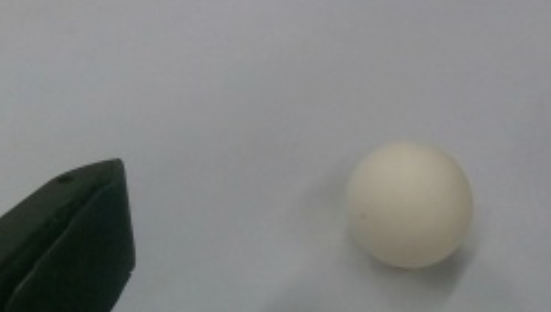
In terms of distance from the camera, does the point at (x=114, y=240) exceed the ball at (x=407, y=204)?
No
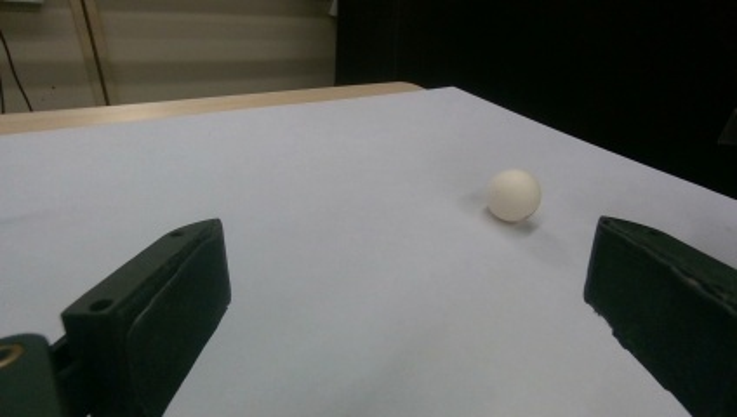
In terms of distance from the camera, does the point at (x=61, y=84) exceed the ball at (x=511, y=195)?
Yes
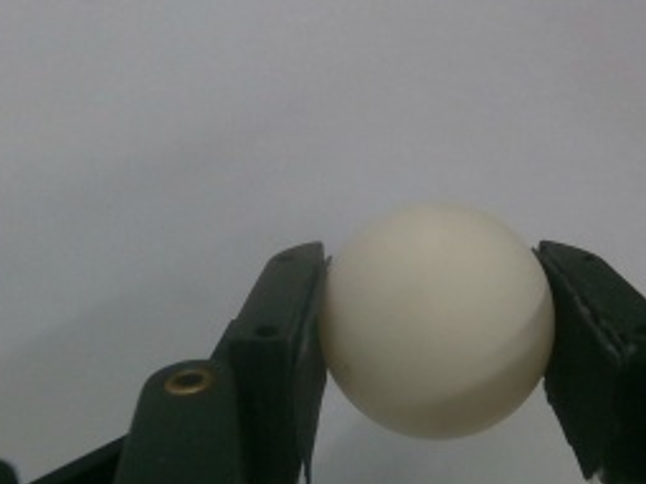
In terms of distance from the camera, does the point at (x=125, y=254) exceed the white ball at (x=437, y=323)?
Yes
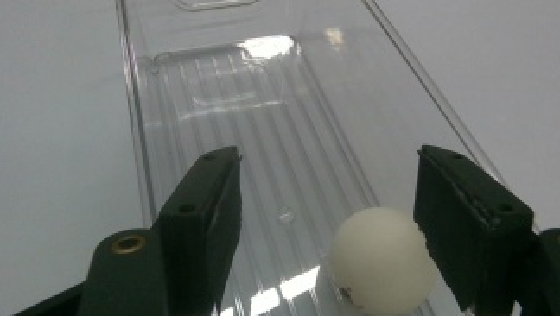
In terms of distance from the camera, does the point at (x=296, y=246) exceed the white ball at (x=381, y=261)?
Yes
